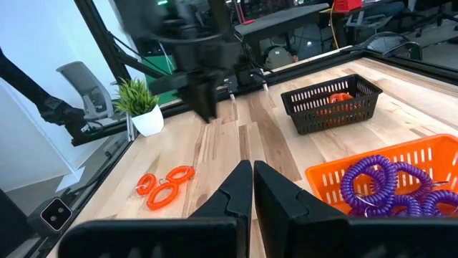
Query: Scanning the photo from its right edge to its left, does the centre come before or after the orange basket @ (430, 153)? Return JSON.
Result: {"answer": "after"}
Query: Someone directly behind the camera, looking where it looks, wants to face the orange basket @ (430, 153). Should they turn right or left? Return JSON.
Result: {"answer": "right"}
